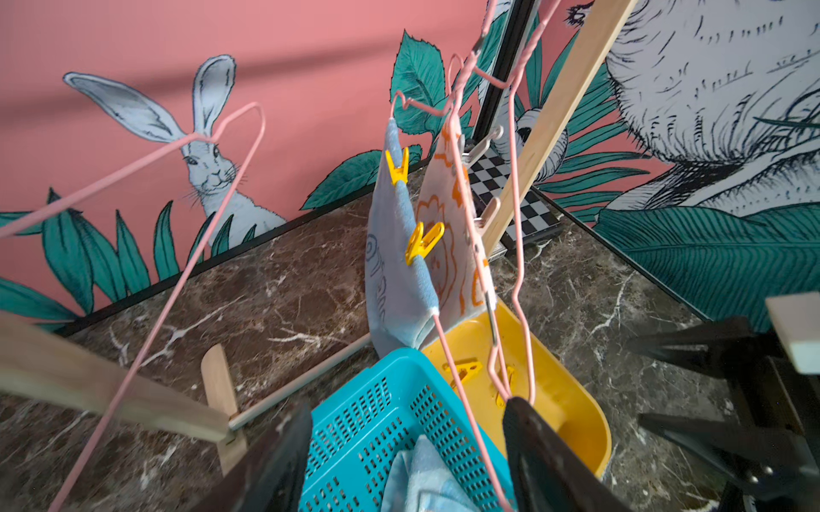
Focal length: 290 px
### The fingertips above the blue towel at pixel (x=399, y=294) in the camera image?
no

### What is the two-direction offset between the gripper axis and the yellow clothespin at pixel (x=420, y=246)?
right 1.6 cm / down 3.0 cm

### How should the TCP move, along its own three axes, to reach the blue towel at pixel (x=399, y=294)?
left 0.3 cm / down 9.1 cm / forward 19.0 cm

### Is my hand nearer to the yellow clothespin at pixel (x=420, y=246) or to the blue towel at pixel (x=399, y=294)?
yellow clothespin

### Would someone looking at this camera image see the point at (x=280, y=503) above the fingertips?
no

